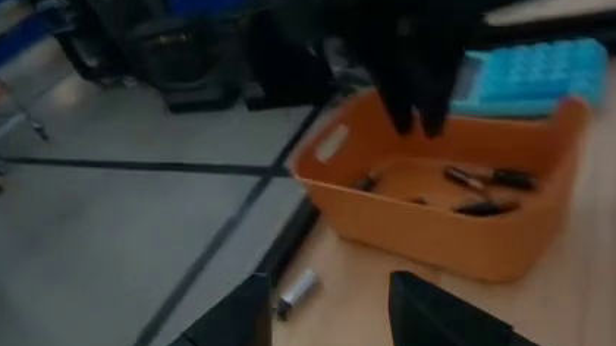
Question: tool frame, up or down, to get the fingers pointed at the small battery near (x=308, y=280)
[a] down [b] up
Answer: a

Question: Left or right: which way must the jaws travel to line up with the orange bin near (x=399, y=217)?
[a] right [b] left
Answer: a

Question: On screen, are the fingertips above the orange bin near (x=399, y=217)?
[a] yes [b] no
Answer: b

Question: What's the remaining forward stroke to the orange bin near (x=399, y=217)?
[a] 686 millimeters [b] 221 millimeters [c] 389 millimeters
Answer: b

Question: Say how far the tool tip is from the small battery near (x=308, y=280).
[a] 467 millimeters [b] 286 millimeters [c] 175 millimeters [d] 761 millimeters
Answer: b

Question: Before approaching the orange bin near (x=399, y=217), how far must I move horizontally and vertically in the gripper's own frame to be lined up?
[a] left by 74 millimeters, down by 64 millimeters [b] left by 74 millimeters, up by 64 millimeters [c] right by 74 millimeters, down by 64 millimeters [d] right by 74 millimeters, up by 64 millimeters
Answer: c

